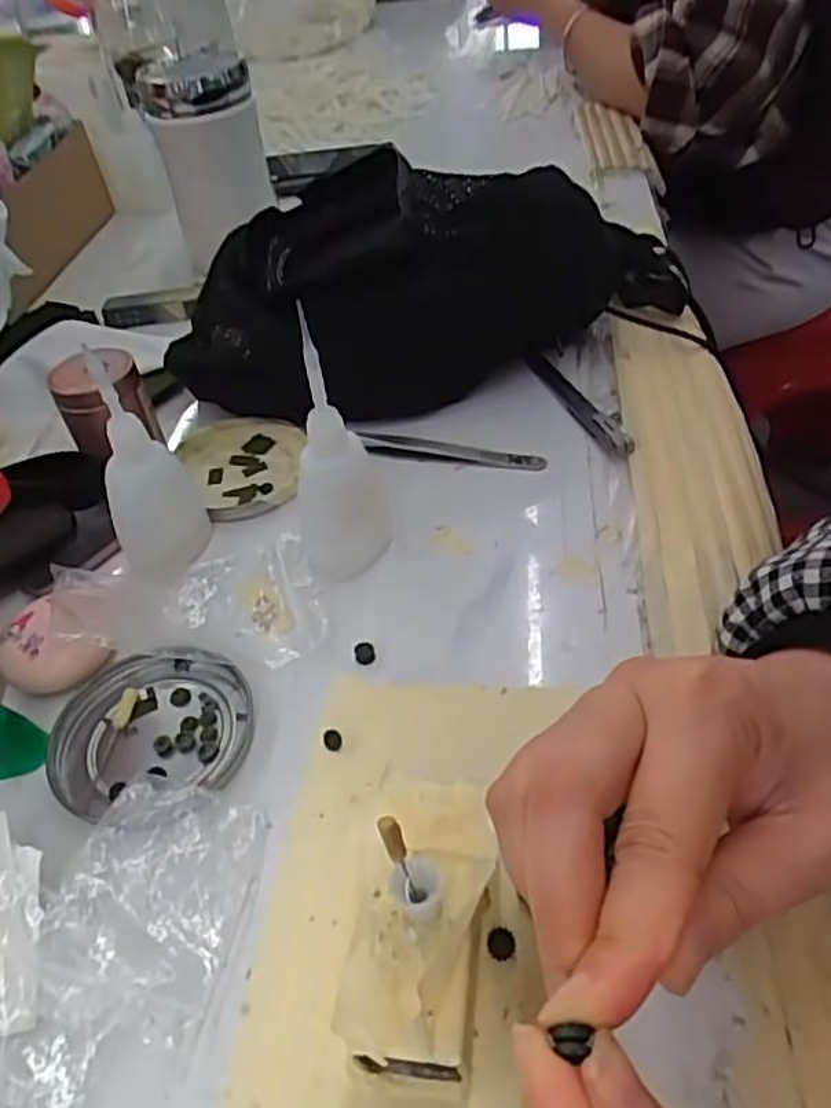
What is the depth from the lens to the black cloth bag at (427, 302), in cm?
45.6
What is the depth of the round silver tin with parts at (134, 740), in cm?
32.0
